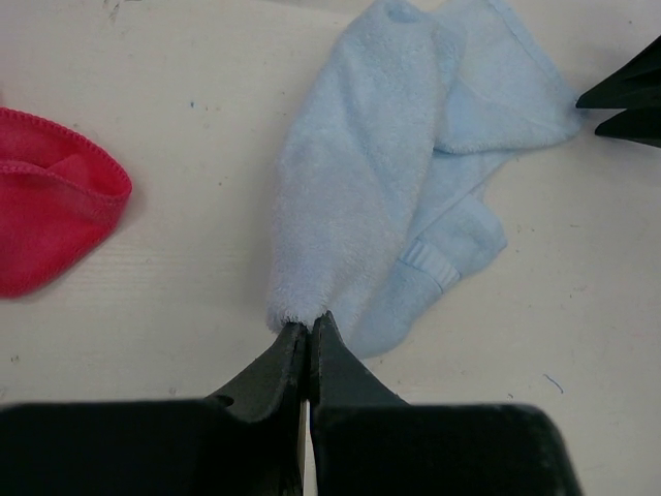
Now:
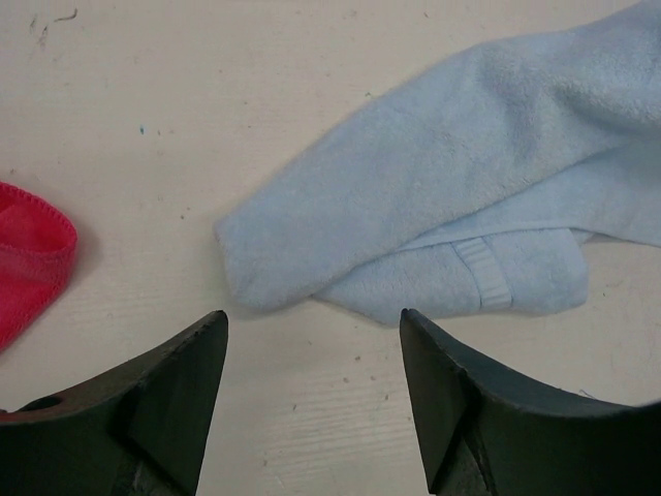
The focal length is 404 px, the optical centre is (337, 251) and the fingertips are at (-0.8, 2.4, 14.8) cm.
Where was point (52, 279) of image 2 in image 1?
[106, 221]
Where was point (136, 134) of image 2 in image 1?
[187, 107]
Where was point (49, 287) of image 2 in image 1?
[101, 228]
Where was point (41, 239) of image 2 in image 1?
[98, 185]
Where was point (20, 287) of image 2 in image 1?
[76, 225]
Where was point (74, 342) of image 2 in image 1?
[116, 280]
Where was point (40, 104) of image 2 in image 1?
[106, 70]
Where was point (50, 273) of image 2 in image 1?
[106, 215]
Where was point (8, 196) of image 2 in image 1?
[75, 145]
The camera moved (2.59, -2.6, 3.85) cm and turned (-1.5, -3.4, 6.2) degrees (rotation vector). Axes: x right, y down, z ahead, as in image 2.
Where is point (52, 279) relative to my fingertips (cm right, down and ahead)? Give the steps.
Match in image 1: (106, 221)
Lens distortion: small
Corrected for the turn = (106, 221) rotated by (1.5, 3.4, -6.2) degrees = (134, 235)
Shift in x = 134 - 52 = 82 px
Pixels from centre = 134 - 337 = -203 px
Depth = (focal length * move right - pixels from centre * move ahead) / shift = (404 * 2.59 - (-203) * 3.85) / 82 = (1046.36 - (-781.55)) / 82 = 1827.91 / 82 = 22.3 cm
Right of the camera ~ -16.0 cm
Down from the camera ~ 1.6 cm
From the fingertips = (right, down, depth) - fingertips = (-16.0, 1.6, 22.3) - (-0.8, 2.4, 14.8) = (-15.2, -0.8, 7.5) cm
Would the fingertips close on that exact spot? no
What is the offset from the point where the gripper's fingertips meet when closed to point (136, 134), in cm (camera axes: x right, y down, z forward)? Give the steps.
Match in image 1: (187, 107)
Lens distortion: small
Corrected for the turn = (187, 107) rotated by (1.5, 3.4, -6.2) degrees = (198, 114)
Shift in x = 198 - 136 = 62 px
Pixels from centre = 198 - 337 = -139 px
Depth = (focal length * move right - pixels from centre * move ahead) / shift = (404 * 2.59 - (-139) * 3.85) / 62 = (1046.36 - (-535.15)) / 62 = 1581.51 / 62 = 25.5 cm
Right of the camera = (x - centre x) * depth / focal length = (136 - 337) * 25.5 / 404 = -12.7 cm
Down from the camera = (y - centre y) * depth / focal length = (134 - 251) * 25.5 / 404 = -7.4 cm
From the fingertips = (right, down, depth) - fingertips = (-12.7, -7.4, 25.5) - (-0.8, 2.4, 14.8) = (-11.9, -9.8, 10.7) cm
Would the fingertips close on that exact spot? no
